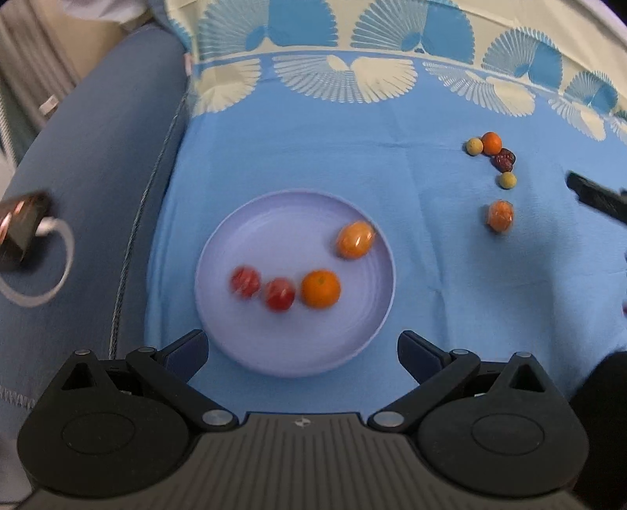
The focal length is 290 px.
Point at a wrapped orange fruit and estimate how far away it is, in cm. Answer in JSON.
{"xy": [355, 239], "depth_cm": 28.9}
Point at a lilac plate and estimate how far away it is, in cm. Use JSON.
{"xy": [298, 353], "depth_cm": 26.9}
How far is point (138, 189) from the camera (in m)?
0.311
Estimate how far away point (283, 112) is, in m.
0.432
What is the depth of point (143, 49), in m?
0.343
